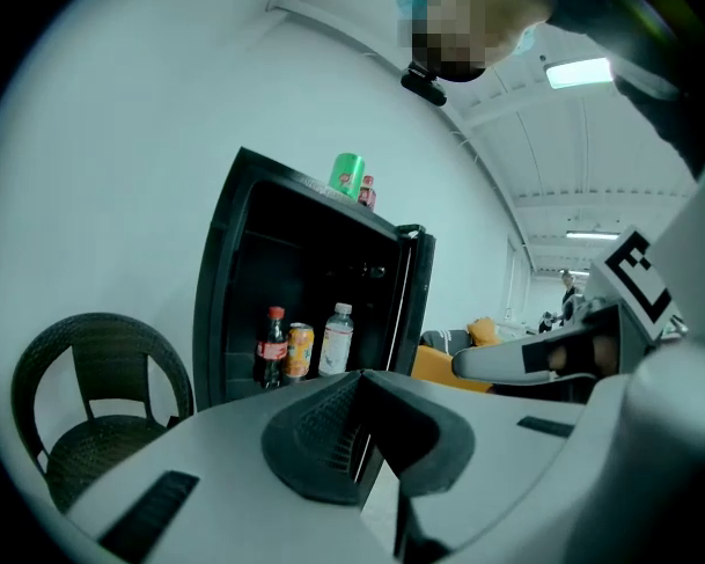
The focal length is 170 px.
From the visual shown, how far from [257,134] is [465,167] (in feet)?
6.53

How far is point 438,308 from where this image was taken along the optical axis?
53.59 inches

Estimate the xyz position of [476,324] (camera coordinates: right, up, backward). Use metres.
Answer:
(1.343, -0.463, -1.634)

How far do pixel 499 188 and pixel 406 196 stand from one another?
1967 mm

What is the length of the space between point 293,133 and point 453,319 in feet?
6.08

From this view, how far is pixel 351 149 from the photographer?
85.9 cm

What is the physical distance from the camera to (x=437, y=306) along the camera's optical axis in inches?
53.11

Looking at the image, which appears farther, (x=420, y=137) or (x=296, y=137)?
(x=420, y=137)

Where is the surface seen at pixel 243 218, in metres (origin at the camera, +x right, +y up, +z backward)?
(-0.137, 0.081, -0.196)

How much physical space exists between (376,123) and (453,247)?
1159 millimetres

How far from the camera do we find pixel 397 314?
364 mm

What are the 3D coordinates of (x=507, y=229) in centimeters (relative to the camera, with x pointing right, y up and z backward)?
(273.2, 94.1, -242.2)

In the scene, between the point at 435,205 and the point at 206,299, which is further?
the point at 435,205

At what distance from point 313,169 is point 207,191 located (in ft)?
1.59

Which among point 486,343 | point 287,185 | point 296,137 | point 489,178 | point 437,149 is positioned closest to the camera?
point 287,185

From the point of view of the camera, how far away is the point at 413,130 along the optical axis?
1.09 metres

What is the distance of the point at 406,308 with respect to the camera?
351 millimetres

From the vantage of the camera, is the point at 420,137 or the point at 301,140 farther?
the point at 420,137

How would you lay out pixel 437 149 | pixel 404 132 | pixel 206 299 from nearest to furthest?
pixel 206 299
pixel 404 132
pixel 437 149

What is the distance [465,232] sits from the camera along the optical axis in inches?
60.69

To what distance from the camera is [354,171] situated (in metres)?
0.30

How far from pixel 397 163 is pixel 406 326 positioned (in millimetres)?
1133

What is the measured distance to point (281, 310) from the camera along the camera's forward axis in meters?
0.32
